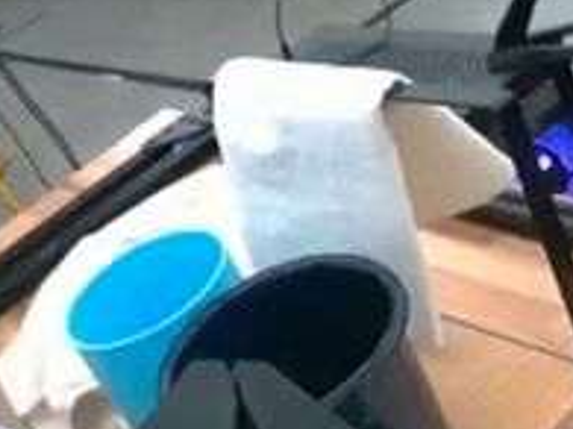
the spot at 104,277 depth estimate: 47.3 cm
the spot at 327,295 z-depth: 40.7 cm
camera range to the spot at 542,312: 53.0 cm
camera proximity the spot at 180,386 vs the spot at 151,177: The spot at 180,386
